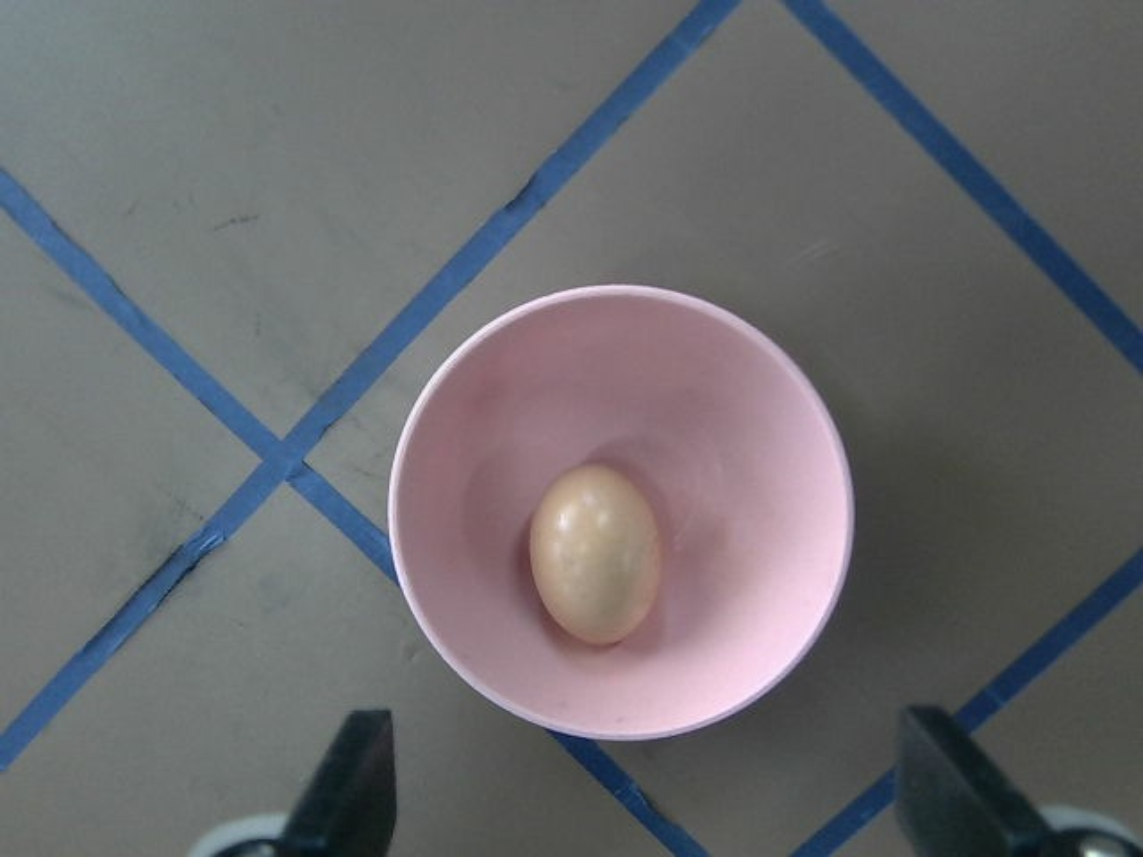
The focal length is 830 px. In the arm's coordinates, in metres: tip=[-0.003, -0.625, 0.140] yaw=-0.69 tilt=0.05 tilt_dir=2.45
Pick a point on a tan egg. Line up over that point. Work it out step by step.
Tan egg: at (593, 543)
Spot straight below the gripper: (631, 580)
Gap right in the image ≈ -0.012 m
Gap up in the image ≈ 0.011 m
Image right, in the arm's axes = (cos(yaw), sin(yaw)) = (cos(-0.69), sin(-0.69)) = (0.771, -0.637)
Image up, in the arm's axes = (-sin(yaw), cos(yaw)) = (0.637, 0.771)
Move = gap right · image right + gap up · image up = -0.012 · (0.771, -0.637) + 0.011 · (0.637, 0.771) = (-0.002, 0.016) m
New position = tip + move = (-0.003, -0.625) + (-0.002, 0.016) = (-0.005, -0.609) m
Length of the move = √((-0.002)² + 0.016²) = 0.016 m
Lined up already (within 0.02 m)? 0.016 < 0.02, so yes
